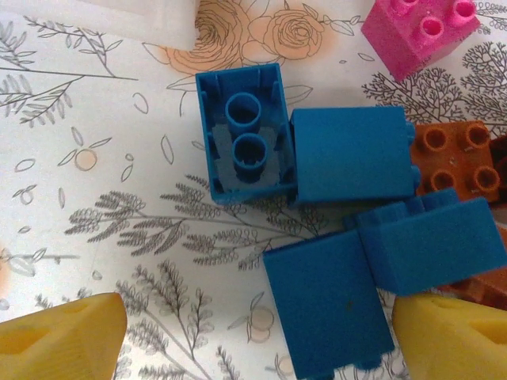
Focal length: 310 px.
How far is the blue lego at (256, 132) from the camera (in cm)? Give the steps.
Actual size ≈ 3.0 cm
Opposite edges: (204, 139), (289, 128)
Size in the image = √((289 − 204)² + (139 − 128)²) = 86 px
Distance from the camera = focal length × actual size / size in the image = 310 × 3.0 / 86 = 10.8 cm
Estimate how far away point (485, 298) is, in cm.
10.0
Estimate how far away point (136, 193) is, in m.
0.130
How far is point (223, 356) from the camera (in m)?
0.121
